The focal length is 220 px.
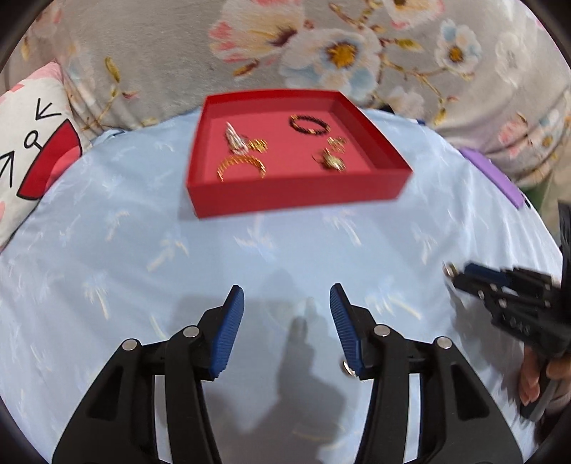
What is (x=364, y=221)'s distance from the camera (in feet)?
0.739

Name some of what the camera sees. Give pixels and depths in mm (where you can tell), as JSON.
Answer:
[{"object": "grey floral blanket", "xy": [321, 46], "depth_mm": 315}, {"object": "red tray", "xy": [285, 194], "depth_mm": 208}, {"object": "gold bangle", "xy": [242, 164]}, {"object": "dark bead bracelet", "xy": [308, 125]}]

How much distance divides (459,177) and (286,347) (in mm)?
444

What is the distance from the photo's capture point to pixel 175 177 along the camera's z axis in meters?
0.254

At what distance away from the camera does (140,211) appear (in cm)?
21.3

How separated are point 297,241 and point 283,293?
2.16 inches

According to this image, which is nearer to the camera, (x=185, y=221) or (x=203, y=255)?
(x=203, y=255)

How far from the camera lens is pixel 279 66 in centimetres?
35.0

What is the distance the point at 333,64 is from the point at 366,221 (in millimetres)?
358

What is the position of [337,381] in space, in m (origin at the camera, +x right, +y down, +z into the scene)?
(0.035, 0.100, 0.119)

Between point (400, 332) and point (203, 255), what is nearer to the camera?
point (400, 332)

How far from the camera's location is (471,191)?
1.000 ft

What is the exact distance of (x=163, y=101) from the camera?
0.357 m

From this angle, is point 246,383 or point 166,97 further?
point 166,97

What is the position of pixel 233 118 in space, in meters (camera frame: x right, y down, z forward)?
(-0.093, -0.200, 0.343)

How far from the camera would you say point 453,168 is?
1.165 ft

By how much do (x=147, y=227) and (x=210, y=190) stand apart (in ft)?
0.283

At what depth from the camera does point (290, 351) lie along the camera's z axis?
0.134m
